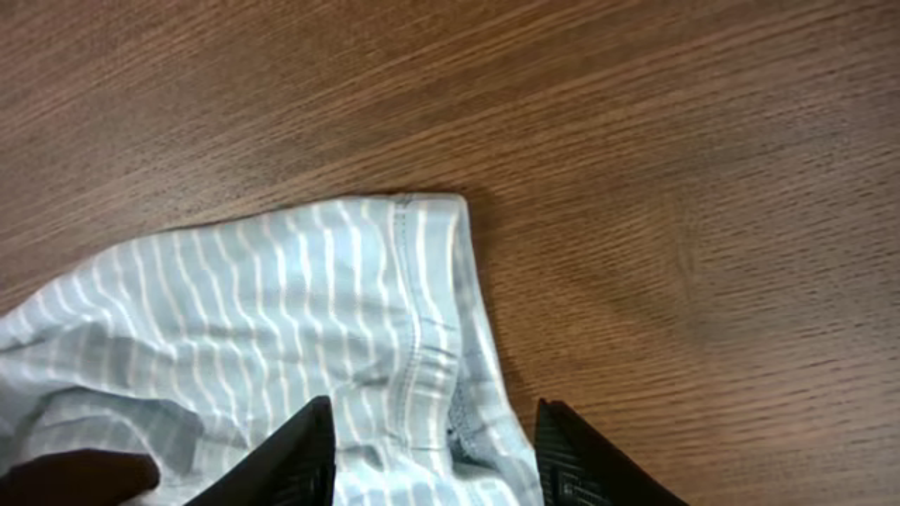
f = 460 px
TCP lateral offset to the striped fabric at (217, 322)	Left 9.5 cm
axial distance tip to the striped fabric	8.7 cm
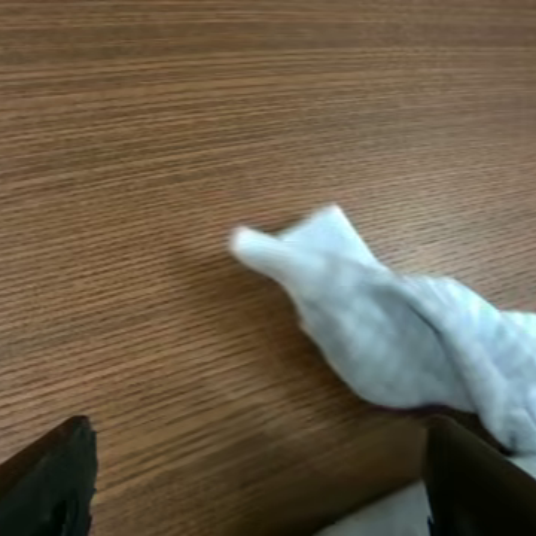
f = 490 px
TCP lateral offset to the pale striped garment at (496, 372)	Right 9.0 cm
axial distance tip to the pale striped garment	7.8 cm
